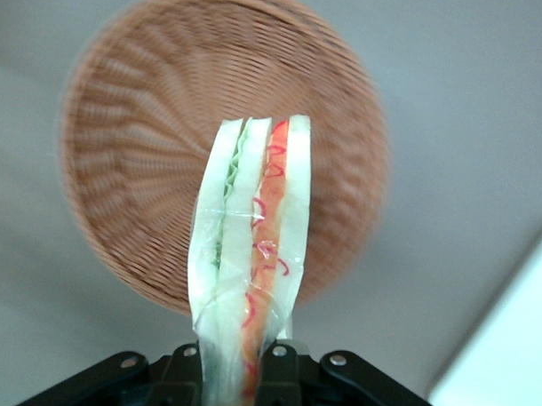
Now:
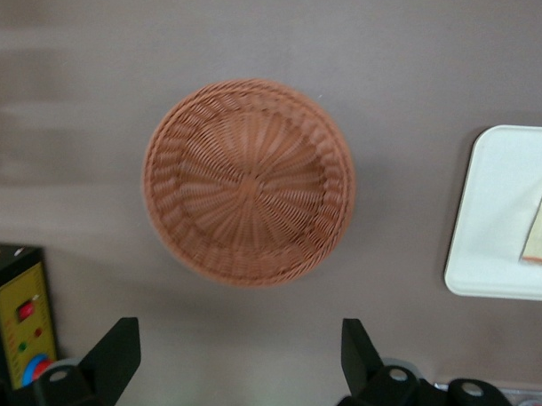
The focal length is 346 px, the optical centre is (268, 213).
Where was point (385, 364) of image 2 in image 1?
on the gripper
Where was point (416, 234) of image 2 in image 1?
[418, 326]
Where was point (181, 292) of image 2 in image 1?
[73, 272]
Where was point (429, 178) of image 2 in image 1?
[469, 258]
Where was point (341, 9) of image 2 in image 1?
out of view
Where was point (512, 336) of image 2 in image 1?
out of view
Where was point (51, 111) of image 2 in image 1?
out of view
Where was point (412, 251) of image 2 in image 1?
[404, 346]
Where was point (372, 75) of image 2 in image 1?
[457, 86]
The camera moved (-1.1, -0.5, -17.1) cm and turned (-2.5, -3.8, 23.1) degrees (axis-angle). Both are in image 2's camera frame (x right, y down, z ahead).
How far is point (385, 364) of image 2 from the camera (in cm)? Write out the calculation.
Same point in image 1: it moves with the camera, so can't triangulate
Depth by eye ~ 11.4 cm
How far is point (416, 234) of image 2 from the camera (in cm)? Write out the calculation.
Same point in image 1: (418, 326)
Lens distortion: small
Corrected for the turn = (418, 326) rotated by (2.5, 3.8, -23.1) degrees = (475, 240)
Disparity in x = 475 - 416 = 59 px
Pixels from centre = 475 - 268 = 207 px
Depth = (focal length * move right - pixels from centre * move ahead) / disparity = (346 * (-1.1) - 207 * (-17.1)) / 59 = (-380.6 - (-3539.7)) / 59 = 3159.1 / 59 = 53.5 cm
